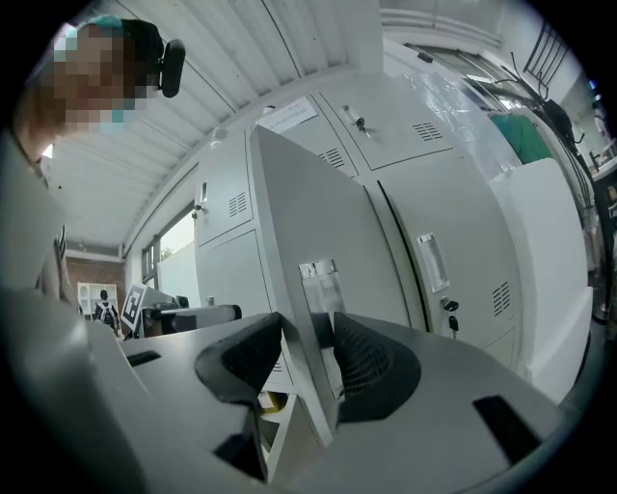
Prompt: Nearer to camera: point (x=190, y=251), or point (x=279, y=225)?
Response: point (x=279, y=225)

Prompt: Distance of point (x=253, y=218) relative to point (x=227, y=117)? No need to be exact. Spell it out.
Response: one hundred fifty-nine centimetres

Prompt: Is the gap between the camera and point (x=227, y=117) smaller than 50 centimetres? Yes or no?
Response: no

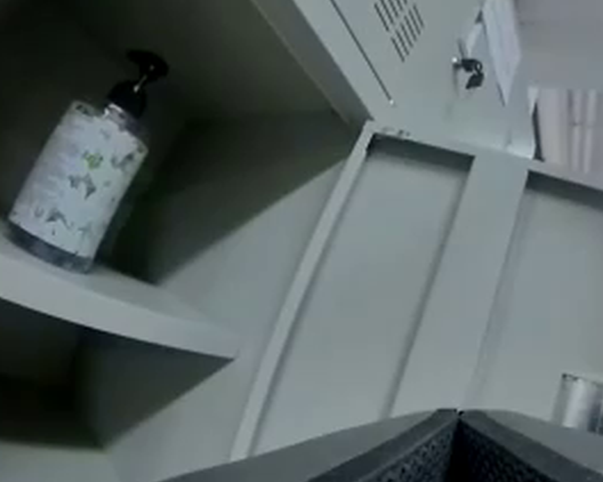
Prompt: Nearer to camera: point (x=213, y=247), or point (x=492, y=55)?
Response: point (x=213, y=247)

Prompt: Distance of point (x=492, y=55) relative to point (x=311, y=368)? No need to be exact. Spell it out.
Response: fifty-two centimetres

Prompt: Is the gap between the camera and point (x=560, y=320) smaller than 40 centimetres? Yes or no?
Response: yes

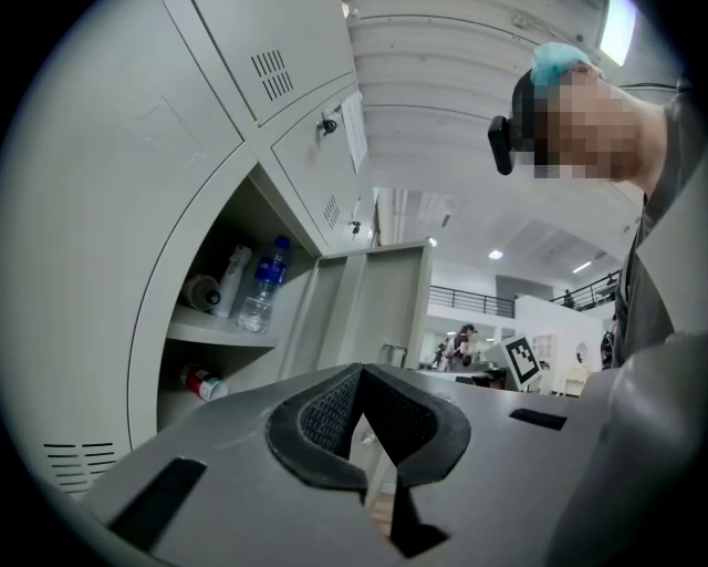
Prompt: Nearer to camera: point (x=502, y=326), or point (x=312, y=271)?
Response: point (x=312, y=271)

Prompt: Distance of point (x=419, y=187) relative to point (x=415, y=137)? No need to be exact. Spell it out.
Response: forty-seven centimetres

Prompt: Is the gap between the camera and point (x=323, y=389) smaller than 3.2 centimetres? Yes or no?
Response: no

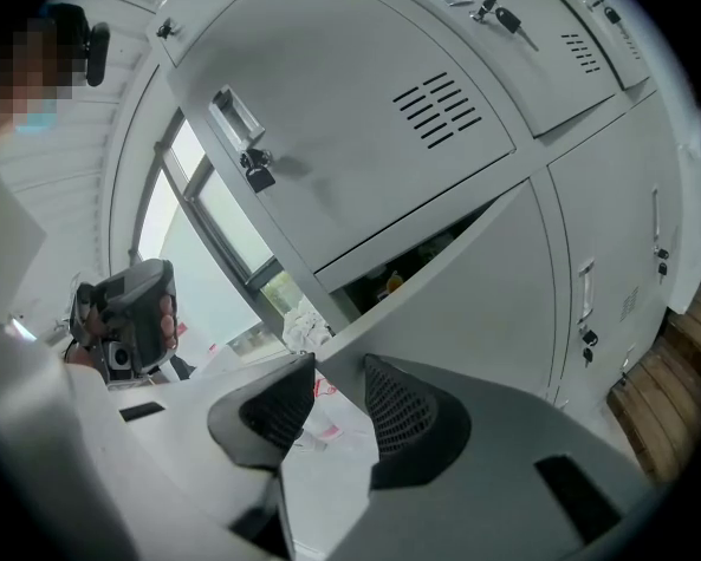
Prompt: Nearer to camera: point (x=421, y=137), or point (x=271, y=147)?
Response: point (x=421, y=137)

Prompt: Distance of point (x=286, y=203) relative to point (x=421, y=137)? No need to be exact. Spell it out.
Response: fifteen centimetres

Prompt: Is the gap between the camera and point (x=234, y=294) smaller than 60 centimetres? Yes or no?
Response: no

